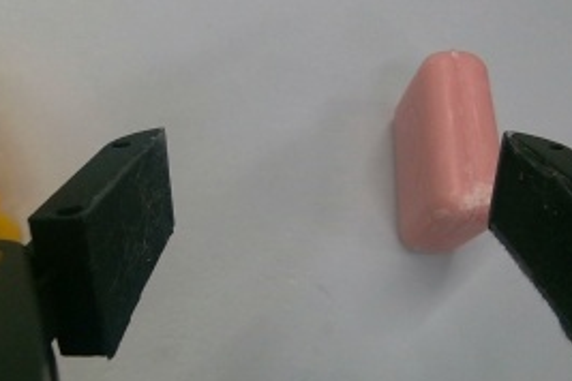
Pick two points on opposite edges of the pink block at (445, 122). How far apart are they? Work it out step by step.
Physical span ≈ 8.4 cm
Opposite edges: (445, 52), (445, 251)
Span in the image = 251 − 52 = 199 px
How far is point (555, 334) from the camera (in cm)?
20.3
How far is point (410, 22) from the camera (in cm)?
27.2
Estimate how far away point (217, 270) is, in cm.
19.9
